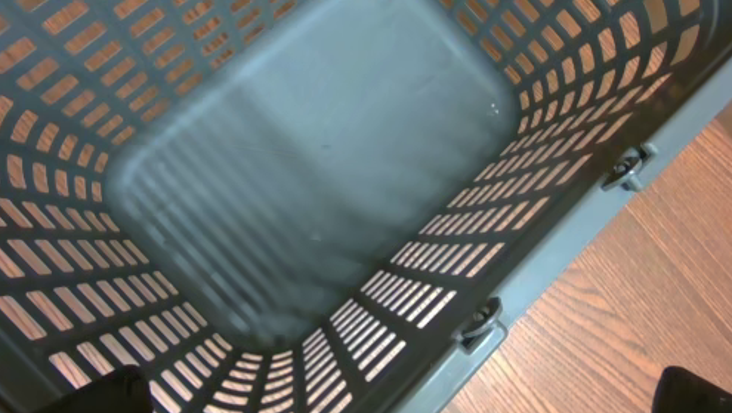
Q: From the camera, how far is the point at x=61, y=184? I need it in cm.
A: 35.7 cm
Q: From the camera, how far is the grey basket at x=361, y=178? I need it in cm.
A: 46.3 cm
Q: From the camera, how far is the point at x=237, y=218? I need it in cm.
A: 44.4 cm
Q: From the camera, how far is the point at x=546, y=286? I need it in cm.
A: 20.5 cm
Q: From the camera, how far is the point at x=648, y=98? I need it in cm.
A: 26.1 cm
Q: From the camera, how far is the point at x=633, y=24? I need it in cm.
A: 32.2 cm
